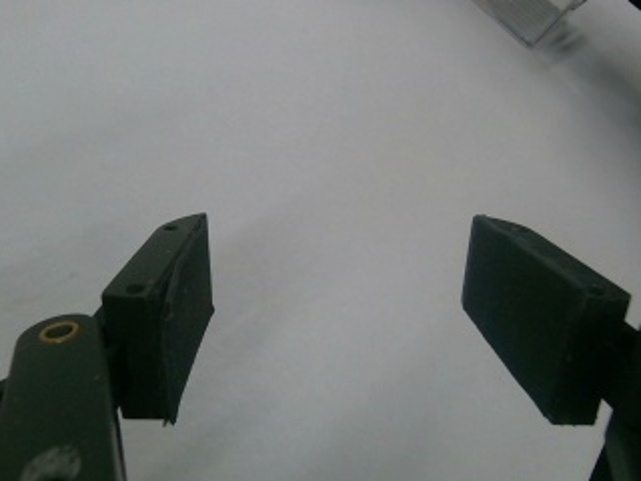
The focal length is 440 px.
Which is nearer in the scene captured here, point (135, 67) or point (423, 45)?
point (135, 67)

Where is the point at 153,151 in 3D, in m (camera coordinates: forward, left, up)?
(0.176, 0.070, 0.037)

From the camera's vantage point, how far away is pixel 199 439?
0.135 meters

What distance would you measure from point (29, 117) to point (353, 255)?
0.466 ft

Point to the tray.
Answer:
(529,17)

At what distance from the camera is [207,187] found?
0.585ft

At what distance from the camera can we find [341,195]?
0.668 feet

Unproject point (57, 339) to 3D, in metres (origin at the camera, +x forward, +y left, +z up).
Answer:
(0.066, 0.042, -0.016)

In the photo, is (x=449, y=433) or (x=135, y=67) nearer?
(x=449, y=433)

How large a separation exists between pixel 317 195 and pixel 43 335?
0.142m

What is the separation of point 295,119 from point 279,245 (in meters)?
0.072

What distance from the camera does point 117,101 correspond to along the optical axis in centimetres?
18.1

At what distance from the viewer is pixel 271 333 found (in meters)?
0.160

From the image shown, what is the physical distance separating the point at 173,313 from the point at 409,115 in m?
0.206

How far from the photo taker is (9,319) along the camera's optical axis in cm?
12.9

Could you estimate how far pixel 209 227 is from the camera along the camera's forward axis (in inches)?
6.70

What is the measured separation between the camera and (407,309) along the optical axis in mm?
188

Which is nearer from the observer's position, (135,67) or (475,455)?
(475,455)
